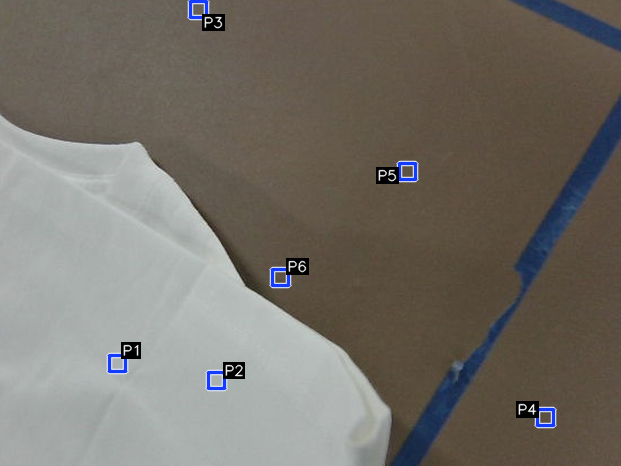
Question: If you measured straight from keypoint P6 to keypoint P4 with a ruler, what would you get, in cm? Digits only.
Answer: 12.9

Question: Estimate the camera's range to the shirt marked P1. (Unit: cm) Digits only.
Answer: 23.7

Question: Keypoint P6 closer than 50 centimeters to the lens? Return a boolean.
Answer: true

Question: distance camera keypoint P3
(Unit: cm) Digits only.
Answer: 28.2

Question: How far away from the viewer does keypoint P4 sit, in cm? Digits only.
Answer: 21.7

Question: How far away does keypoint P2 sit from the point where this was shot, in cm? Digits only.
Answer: 22.4

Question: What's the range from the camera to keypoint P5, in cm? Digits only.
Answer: 24.7

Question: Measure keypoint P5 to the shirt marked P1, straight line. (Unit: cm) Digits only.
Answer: 16.2

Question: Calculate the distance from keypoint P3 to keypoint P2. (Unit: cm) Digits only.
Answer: 19.5

